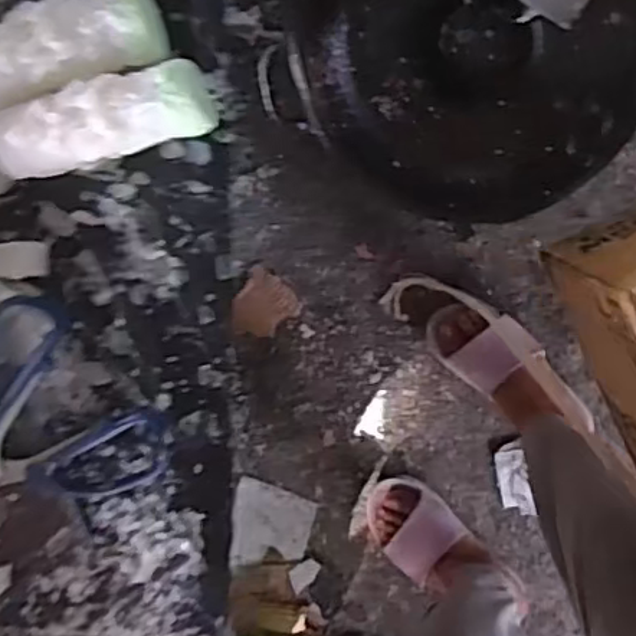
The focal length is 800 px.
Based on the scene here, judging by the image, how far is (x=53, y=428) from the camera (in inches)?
17.47

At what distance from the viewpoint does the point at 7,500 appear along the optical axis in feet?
1.479

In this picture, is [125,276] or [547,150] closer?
[125,276]

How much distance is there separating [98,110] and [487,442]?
852 mm

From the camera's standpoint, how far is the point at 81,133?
38.6 centimetres

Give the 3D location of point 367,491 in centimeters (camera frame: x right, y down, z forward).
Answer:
(7.1, 24.1, 113.9)

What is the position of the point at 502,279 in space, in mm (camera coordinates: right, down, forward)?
(255, -54, 1091)

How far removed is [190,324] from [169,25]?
0.157 meters

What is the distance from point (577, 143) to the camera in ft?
2.478

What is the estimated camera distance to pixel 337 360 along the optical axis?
1.113 meters

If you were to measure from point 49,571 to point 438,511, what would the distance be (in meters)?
0.722

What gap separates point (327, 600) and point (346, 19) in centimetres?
79.8

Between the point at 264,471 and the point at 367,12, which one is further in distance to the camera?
the point at 264,471

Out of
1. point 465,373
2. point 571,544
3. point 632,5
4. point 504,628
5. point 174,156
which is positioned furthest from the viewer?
point 465,373

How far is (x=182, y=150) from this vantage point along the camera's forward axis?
0.417 m

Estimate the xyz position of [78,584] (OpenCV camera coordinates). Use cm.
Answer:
(-13.2, 14.6, 46.0)

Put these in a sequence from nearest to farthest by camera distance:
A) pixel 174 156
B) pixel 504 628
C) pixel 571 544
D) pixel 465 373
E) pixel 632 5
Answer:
pixel 174 156, pixel 632 5, pixel 571 544, pixel 504 628, pixel 465 373

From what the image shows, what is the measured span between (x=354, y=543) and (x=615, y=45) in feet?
2.470

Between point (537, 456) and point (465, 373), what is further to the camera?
point (465, 373)

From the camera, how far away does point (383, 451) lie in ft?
3.728

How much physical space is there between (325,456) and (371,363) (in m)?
0.149

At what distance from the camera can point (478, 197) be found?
2.503ft

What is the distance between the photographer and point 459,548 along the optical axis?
107.5 centimetres
